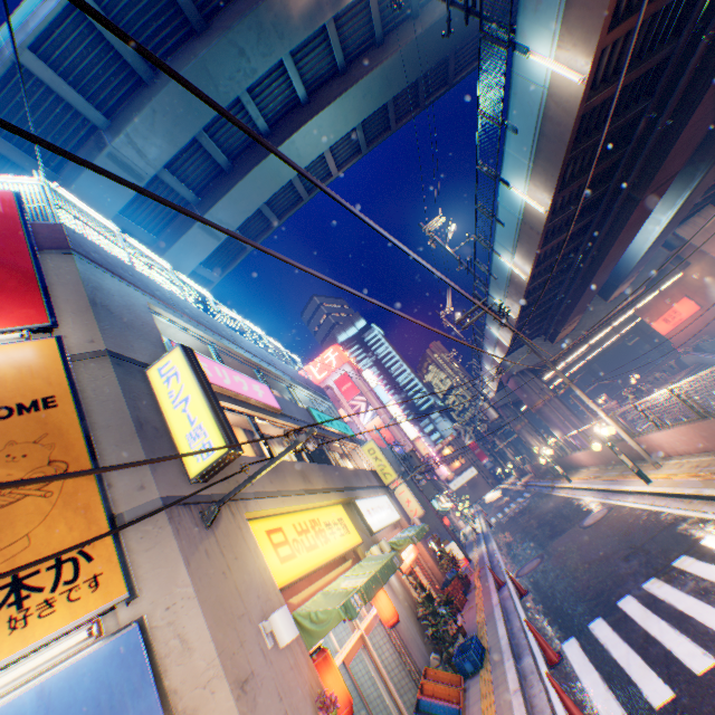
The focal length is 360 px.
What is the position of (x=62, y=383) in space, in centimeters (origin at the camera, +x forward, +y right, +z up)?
(552, -457, -41)

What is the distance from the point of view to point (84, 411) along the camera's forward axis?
5.39 m

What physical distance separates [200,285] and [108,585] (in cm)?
2529

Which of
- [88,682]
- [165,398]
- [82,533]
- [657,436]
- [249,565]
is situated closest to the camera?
[88,682]

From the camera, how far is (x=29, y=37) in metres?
13.4

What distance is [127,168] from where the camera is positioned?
16906 mm

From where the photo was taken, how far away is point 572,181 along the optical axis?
13.3 metres

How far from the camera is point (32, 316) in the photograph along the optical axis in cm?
608

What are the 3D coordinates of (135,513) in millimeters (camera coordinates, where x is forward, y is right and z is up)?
(4934, -3060, -2151)

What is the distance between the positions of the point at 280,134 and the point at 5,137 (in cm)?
1236

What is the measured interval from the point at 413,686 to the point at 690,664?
6.38 meters

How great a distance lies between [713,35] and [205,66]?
58.1 feet

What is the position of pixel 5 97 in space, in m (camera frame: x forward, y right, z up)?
(14.38, -14.18, 10.45)

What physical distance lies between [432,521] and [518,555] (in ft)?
43.8

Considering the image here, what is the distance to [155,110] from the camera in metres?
15.9

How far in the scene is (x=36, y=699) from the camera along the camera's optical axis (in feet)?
11.3

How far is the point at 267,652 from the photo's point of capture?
4.93 metres

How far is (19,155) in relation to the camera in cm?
1551

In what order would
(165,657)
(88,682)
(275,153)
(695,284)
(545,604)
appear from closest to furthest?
1. (275,153)
2. (88,682)
3. (165,657)
4. (545,604)
5. (695,284)

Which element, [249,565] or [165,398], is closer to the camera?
[249,565]

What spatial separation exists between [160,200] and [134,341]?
6289 mm

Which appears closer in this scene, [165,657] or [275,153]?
[275,153]

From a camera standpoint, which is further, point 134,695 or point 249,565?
point 249,565
